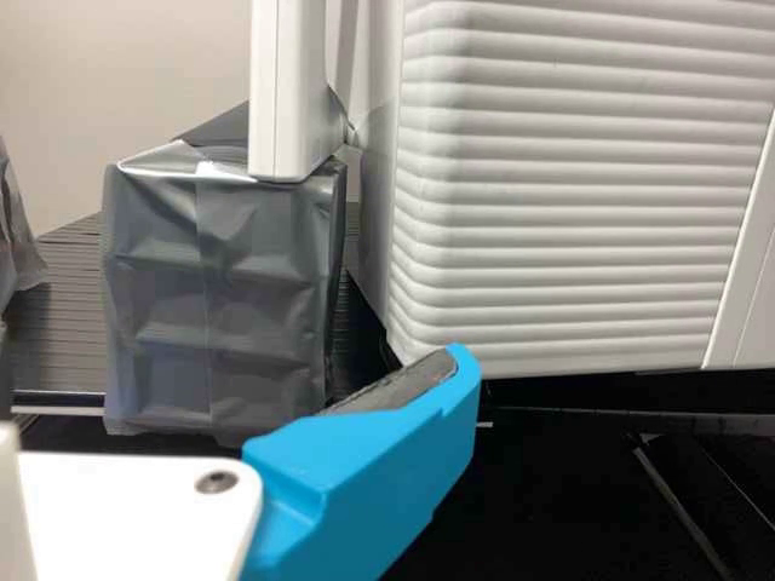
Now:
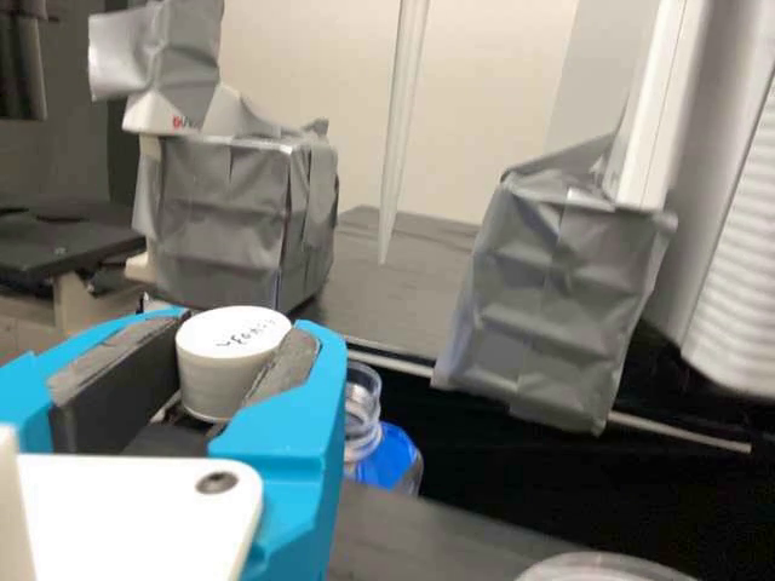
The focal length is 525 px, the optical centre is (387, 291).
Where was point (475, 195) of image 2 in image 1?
hidden
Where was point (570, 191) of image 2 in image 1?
[201, 164]
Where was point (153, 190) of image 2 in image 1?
out of view
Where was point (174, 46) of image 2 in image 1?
out of view
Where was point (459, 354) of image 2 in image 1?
[128, 389]
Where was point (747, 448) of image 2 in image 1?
[490, 424]
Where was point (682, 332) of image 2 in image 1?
[386, 315]
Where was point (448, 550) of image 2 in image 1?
out of view
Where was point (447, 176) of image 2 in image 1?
hidden
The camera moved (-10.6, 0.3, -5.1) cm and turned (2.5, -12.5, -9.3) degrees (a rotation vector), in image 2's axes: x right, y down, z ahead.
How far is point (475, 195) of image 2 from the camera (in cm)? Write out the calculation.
In image 1: hidden, so can't triangulate
Estimated depth ≈ 86.5 cm
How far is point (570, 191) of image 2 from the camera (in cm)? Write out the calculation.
In image 1: (201, 164)
Lens distortion: small
Corrected for the turn = (201, 164) rotated by (-2.5, 12.5, 9.3) degrees = (343, 176)
Disparity in x = 343 − 570 = -227 px
Pixels from centre = 343 − 387 = -44 px
Depth = (focal length × move right − pixels from centre × move ahead) / disparity = (525 × (-10.6) − (-44) × (-5.1)) / (-227) = (-5565 − 224.4) / (-227) = -5789.4 / (-227) = 25.5 cm
